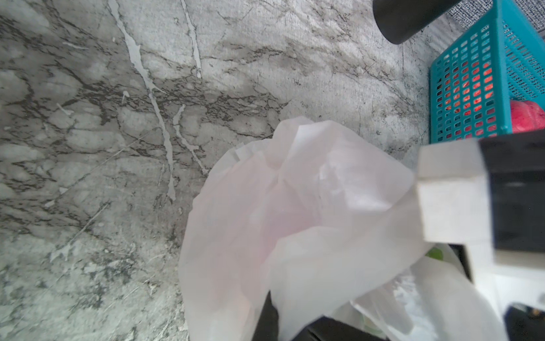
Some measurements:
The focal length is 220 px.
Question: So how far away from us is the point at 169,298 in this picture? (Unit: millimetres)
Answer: 165

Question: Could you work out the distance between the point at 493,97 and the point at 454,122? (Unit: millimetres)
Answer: 51

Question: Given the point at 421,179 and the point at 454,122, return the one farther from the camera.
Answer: point at 454,122

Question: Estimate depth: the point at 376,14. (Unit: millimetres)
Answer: 320

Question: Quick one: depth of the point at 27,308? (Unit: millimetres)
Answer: 134

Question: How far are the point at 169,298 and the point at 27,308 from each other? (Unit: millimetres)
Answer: 77

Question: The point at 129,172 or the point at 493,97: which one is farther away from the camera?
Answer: point at 493,97

